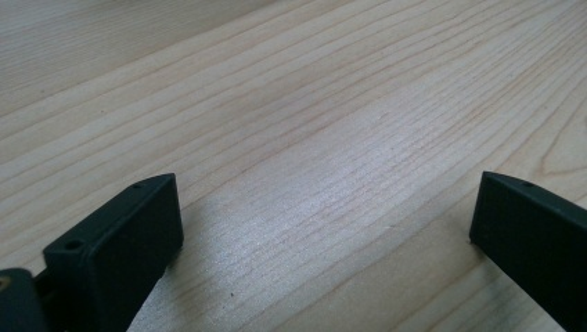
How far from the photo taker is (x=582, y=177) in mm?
96

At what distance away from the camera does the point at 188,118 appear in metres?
0.107

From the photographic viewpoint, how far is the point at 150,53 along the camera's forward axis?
121mm

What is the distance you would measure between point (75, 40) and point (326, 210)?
0.125 meters

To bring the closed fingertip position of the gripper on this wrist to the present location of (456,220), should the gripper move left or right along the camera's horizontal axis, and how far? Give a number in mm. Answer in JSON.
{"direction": "right", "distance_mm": 39}

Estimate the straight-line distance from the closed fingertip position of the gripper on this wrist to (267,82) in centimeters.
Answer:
4.4

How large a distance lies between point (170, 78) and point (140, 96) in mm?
13

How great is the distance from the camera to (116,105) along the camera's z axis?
0.109 m

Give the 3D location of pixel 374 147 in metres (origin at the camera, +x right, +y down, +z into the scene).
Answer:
(0.028, -0.006, 0.102)

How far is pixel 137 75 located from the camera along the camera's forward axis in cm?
11.6

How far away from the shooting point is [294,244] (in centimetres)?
8.7

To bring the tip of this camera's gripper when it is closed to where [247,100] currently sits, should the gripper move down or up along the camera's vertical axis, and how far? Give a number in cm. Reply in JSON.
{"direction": "up", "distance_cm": 3.1}

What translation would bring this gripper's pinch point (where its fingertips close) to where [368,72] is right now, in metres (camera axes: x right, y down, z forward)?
(0.020, -0.043, 0.005)

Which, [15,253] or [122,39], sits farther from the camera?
[122,39]

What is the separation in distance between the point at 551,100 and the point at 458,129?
41mm

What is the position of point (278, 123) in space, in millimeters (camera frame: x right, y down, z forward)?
(-5, -15, 106)

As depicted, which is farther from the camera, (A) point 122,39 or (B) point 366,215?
(A) point 122,39

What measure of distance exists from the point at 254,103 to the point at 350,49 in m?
0.048

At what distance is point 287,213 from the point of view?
0.091 meters

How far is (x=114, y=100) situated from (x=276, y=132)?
0.062 meters

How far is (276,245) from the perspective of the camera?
0.087 metres

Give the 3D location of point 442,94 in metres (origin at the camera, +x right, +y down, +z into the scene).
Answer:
(0.057, -0.027, 0.113)

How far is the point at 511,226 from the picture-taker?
0.065 metres

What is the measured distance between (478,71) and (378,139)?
55 mm
